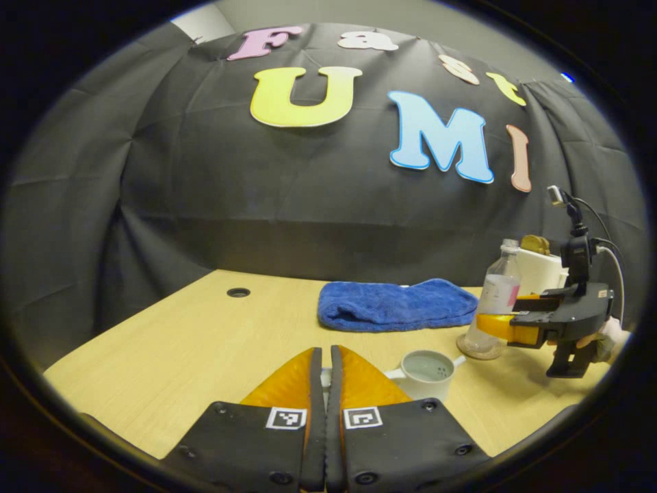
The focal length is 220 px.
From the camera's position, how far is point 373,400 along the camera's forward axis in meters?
0.07

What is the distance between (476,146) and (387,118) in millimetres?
329

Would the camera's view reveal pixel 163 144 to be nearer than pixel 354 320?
No

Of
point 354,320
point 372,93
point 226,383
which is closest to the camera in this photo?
point 226,383

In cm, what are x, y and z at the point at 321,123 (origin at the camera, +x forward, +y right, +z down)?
(53.1, -1.8, -39.6)

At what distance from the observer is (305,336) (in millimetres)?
343

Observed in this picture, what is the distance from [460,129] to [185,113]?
3.000 ft

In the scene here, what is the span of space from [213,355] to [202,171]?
0.56m

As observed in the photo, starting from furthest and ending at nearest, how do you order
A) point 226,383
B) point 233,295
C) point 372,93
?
point 372,93 → point 233,295 → point 226,383

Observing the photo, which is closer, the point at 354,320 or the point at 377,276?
the point at 354,320

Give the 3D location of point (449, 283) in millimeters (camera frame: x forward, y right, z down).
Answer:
(501, 315, 108)

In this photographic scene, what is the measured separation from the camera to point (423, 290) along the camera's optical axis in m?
0.49

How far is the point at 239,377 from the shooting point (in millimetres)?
216

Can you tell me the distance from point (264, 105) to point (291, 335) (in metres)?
0.69

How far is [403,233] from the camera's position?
611 millimetres

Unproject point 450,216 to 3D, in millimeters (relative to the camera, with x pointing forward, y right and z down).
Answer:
(599, 379, -107)

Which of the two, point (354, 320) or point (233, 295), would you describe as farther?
point (233, 295)

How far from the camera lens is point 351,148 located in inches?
22.13

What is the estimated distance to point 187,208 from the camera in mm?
557

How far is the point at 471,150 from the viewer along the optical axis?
0.55 meters

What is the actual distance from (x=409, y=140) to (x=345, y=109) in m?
0.22

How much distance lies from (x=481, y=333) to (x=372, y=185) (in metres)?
0.49

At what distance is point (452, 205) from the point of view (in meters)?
0.59
